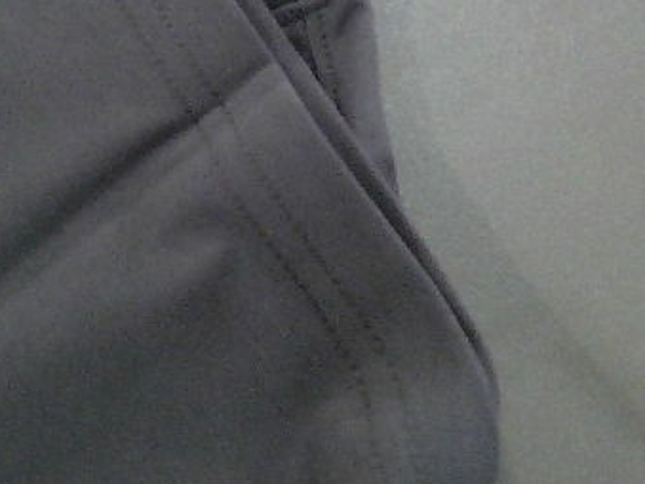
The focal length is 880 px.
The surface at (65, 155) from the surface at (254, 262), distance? Around 46mm, point to point.
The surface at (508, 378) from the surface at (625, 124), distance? Around 55mm, point to point.
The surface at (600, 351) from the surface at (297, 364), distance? Around 56mm, point to point.
